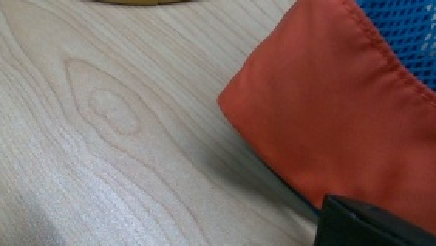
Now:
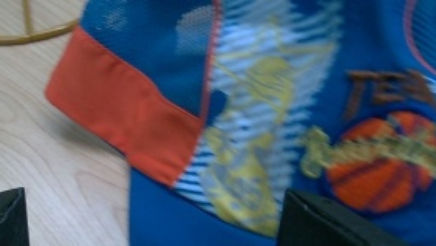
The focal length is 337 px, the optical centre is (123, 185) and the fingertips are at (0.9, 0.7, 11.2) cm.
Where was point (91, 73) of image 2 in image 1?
[332, 82]
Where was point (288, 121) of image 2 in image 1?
out of view
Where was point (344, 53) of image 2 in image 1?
out of view
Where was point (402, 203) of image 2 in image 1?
out of view
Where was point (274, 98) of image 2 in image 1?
out of view
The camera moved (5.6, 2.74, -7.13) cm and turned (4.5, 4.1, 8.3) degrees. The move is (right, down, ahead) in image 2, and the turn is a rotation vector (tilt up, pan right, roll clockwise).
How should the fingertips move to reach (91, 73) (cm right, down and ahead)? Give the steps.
Same point in image 1: (332, 82)
Lens distortion: small
Without the rotation = (332, 82) rotated by (-4.5, -4.1, -8.3) degrees = (282, 88)
Shift in x = 282 - 91 = 191 px
Pixels from centre = 282 - 123 = 159 px
Depth = (focal length * move right - pixels from centre * move ahead) / shift = (337 * 5.6 - 159 * (-7.13)) / 191 = (1887.2 - (-1133.67)) / 191 = 3020.87 / 191 = 15.8 cm
Right of the camera = (x - centre x) * depth / focal length = (91 - 123) * 15.8 / 337 = -1.5 cm
Down from the camera = (y - centre y) * depth / focal length = (73 - 185) * 15.8 / 337 = -5.3 cm
Offset = (right, down, depth) - fingertips = (-1.5, -5.3, 15.8) - (0.9, 0.7, 11.2) = (-2.4, -6.0, 4.6) cm
Would closing now pinch that exact spot? no
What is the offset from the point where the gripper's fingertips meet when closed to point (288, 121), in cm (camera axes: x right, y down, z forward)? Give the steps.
Same point in image 1: out of view, so can't triangulate
Depth ~ 10.8 cm
Right of the camera = (x - centre x) * depth / focal length = (288 - 123) * 10.8 / 337 = 5.3 cm
Down from the camera = (y - centre y) * depth / focal length = (121 - 185) * 10.8 / 337 = -2.1 cm
Offset = (right, down, depth) - fingertips = (5.3, -2.1, 10.8) - (0.9, 0.7, 11.2) = (4.4, -2.8, -0.4) cm
Would closing now pinch that exact spot? no
